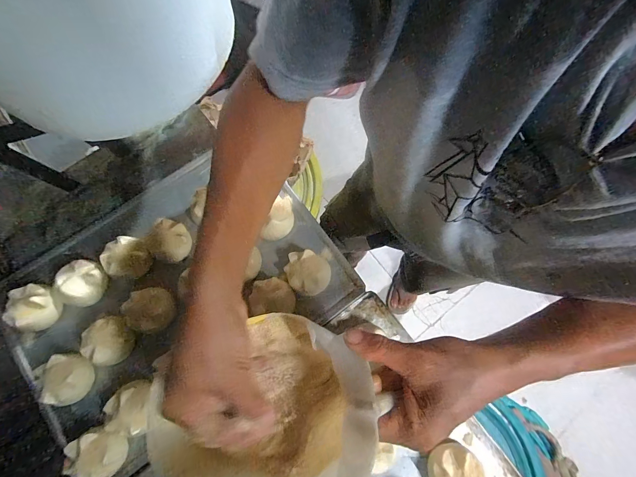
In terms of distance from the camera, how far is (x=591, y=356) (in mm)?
257

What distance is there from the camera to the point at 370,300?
0.470 metres

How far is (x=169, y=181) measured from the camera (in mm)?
505

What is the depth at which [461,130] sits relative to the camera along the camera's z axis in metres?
0.228

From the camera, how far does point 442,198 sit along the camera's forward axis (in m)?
0.298

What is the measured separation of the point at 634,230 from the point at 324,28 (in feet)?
0.812

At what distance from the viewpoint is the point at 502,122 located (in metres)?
0.199

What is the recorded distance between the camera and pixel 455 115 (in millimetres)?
221

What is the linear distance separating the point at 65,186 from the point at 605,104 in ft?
2.102

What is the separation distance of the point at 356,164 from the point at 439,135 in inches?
45.44

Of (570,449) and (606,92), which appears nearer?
(606,92)

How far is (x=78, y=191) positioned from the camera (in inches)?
19.37

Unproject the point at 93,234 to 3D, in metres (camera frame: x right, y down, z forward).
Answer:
(-0.357, -0.007, 0.490)

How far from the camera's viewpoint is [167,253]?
44.8cm

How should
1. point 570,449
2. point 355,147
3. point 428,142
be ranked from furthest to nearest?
1. point 570,449
2. point 355,147
3. point 428,142

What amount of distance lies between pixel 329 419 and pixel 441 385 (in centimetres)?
12.3

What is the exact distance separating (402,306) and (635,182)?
1127mm

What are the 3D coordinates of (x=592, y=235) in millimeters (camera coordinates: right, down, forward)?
(203, -2, 229)

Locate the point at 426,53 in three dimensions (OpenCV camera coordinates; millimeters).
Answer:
(69, -117, 196)

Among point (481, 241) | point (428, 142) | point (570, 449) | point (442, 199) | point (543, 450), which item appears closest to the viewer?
point (428, 142)

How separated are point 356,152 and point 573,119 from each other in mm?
1215

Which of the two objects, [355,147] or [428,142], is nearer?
[428,142]

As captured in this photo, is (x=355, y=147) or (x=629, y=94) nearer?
(x=629, y=94)
